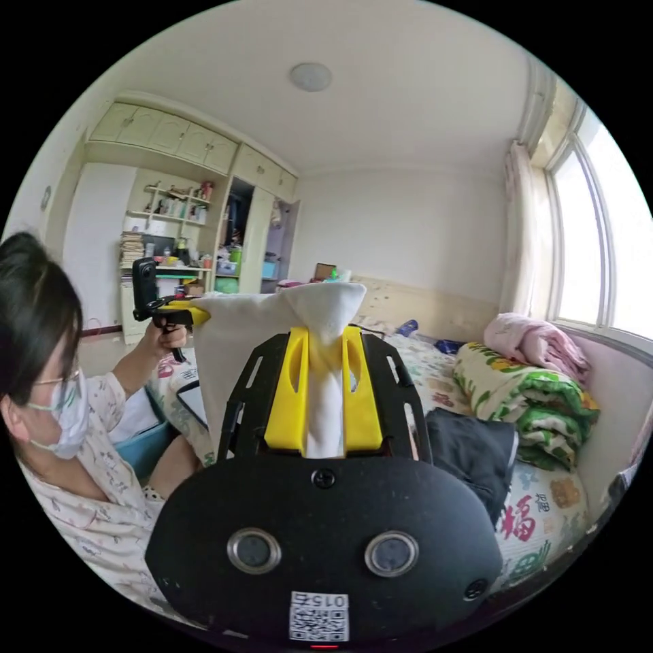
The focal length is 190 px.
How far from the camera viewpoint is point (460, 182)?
7.790 ft

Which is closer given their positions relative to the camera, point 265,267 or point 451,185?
point 451,185

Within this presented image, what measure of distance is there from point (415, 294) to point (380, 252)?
1.048 metres

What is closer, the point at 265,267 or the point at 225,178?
the point at 225,178

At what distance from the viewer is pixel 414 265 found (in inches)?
123.42

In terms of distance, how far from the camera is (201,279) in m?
3.182

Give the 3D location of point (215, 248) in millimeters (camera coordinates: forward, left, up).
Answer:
(3030, 2086, 1592)

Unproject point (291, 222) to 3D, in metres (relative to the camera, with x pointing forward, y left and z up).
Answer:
(4.253, 0.878, 2.750)

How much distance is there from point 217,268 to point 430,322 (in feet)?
13.456

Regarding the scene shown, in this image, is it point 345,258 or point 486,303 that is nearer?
point 486,303

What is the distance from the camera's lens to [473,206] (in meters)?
2.375

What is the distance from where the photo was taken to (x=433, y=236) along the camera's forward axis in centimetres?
286.9

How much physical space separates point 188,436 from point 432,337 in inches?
136.91

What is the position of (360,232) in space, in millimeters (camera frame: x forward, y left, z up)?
(3537, -686, 2055)

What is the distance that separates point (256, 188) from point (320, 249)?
1.964m

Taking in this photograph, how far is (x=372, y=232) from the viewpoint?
3.426 metres

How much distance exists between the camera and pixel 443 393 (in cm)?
116.1

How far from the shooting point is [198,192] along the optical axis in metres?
2.761

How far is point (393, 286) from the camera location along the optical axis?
3353 millimetres

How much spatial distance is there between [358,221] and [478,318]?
9.660 feet

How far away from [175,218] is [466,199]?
536.3cm
